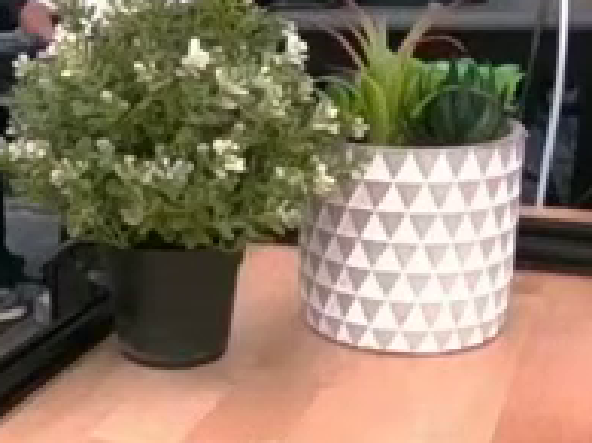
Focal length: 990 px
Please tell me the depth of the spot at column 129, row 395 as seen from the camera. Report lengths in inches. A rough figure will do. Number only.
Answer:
21
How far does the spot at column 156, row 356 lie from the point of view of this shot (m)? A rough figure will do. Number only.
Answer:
0.56
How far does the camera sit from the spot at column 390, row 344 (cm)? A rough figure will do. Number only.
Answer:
59
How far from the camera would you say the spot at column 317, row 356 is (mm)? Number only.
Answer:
584
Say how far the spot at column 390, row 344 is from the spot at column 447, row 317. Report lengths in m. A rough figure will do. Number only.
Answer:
0.04
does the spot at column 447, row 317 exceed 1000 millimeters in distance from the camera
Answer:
No.
